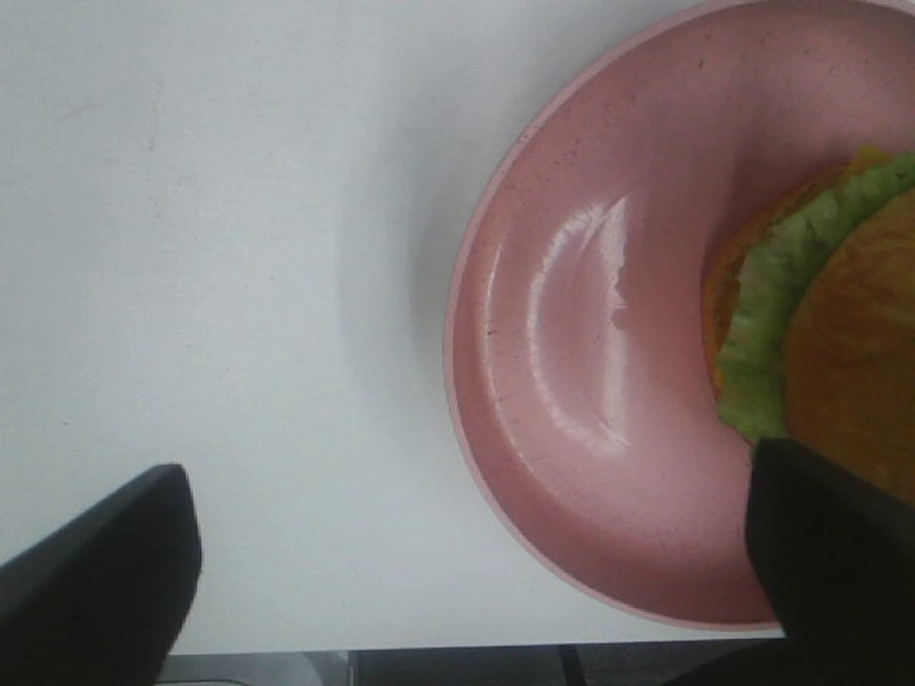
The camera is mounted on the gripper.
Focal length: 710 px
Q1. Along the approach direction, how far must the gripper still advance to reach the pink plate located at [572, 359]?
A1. 12.1 cm

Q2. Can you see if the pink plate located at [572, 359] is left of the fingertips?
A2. No

